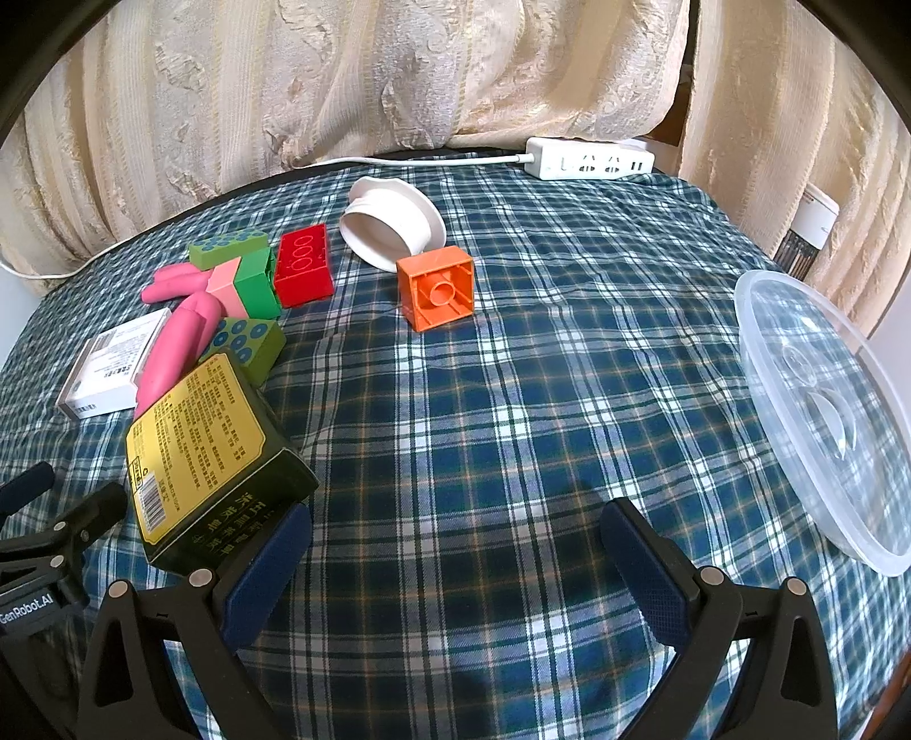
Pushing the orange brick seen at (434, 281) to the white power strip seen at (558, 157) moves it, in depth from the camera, farther
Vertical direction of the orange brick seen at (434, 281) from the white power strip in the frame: down
